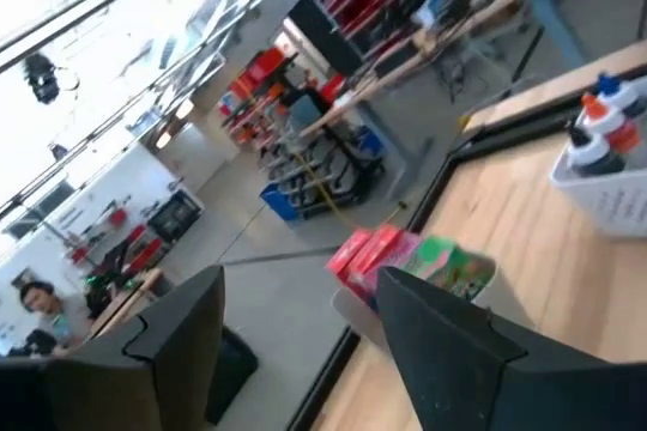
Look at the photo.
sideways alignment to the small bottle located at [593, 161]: right: 29.1 centimetres
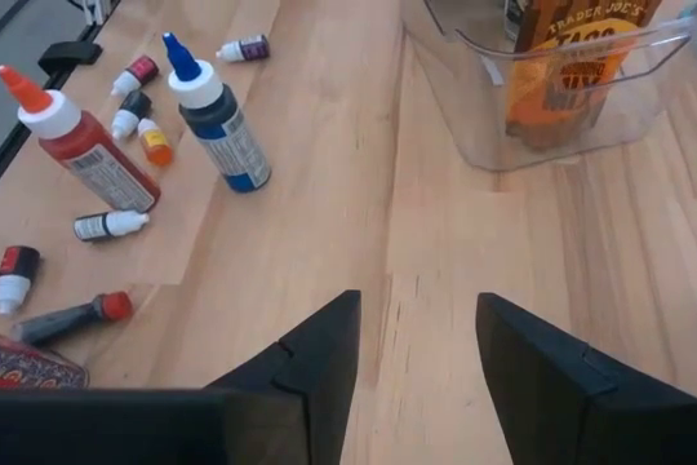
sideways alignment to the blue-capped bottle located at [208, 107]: left: 11.9 centimetres
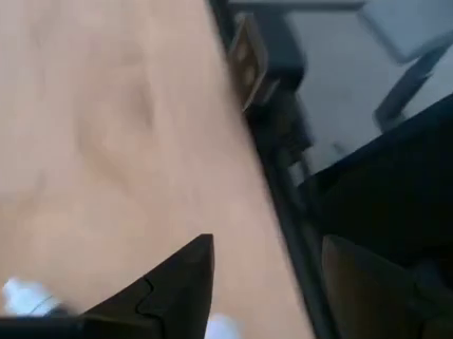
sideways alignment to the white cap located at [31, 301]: left: 10.3 centimetres
